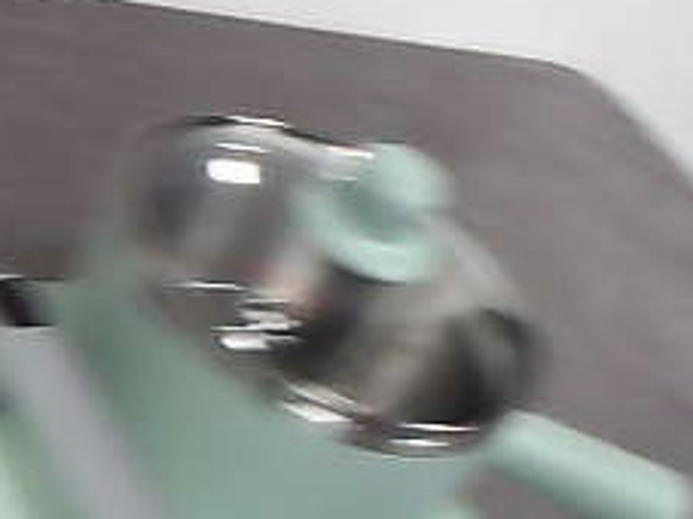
> What is the length of the lid at (312,261) at its widest or tallest, whichever is longer?
Roughly 14.9 cm
> What's the distance to the lid at (312,261) from the camera position?
Roughly 44.5 cm
